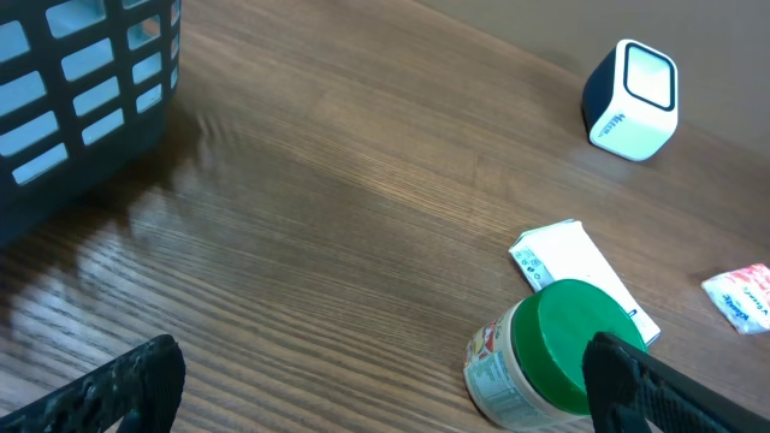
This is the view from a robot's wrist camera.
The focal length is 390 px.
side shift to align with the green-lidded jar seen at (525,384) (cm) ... 7.1 to the right
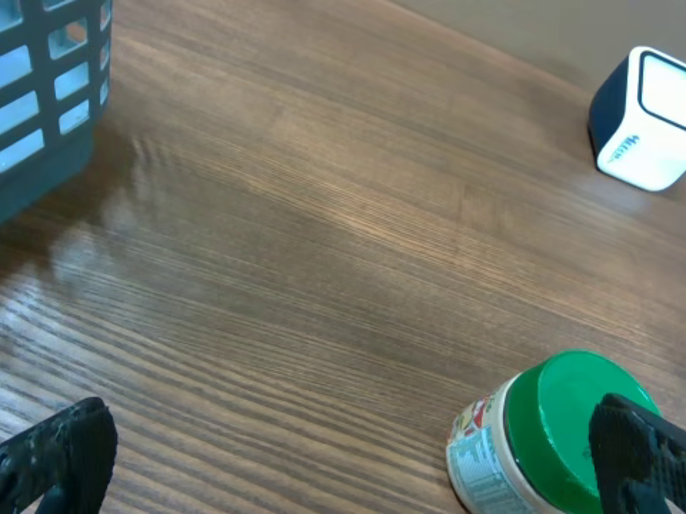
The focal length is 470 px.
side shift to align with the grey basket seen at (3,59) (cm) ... 13.3 to the left
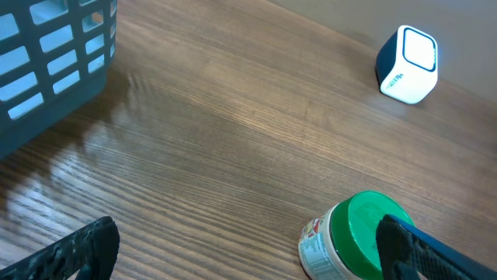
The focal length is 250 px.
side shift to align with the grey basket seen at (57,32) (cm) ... 13.3 to the left
